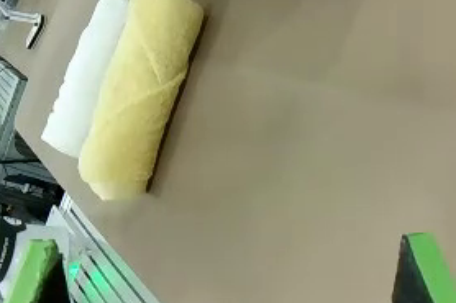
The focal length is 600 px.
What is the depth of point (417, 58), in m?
0.381
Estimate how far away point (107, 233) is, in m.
0.654
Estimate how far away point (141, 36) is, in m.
0.596
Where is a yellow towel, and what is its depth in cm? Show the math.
Location: (150, 59)
Edges: (103, 83), (172, 106)
Apparent span = sqrt((172 - 103)**2 + (106 - 83)**2) = 73 px
Real span ~ 7.5 cm
Distance = focal length * real span / apparent span = 600 * 7.5 / 73 = 61.6 cm
